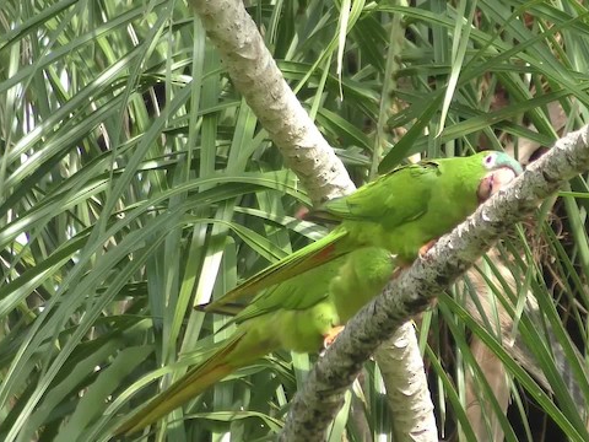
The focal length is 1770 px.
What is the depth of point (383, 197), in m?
1.712
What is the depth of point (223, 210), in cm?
184.4
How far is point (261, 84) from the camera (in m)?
1.688
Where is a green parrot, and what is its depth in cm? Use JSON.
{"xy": [393, 215], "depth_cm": 170.9}
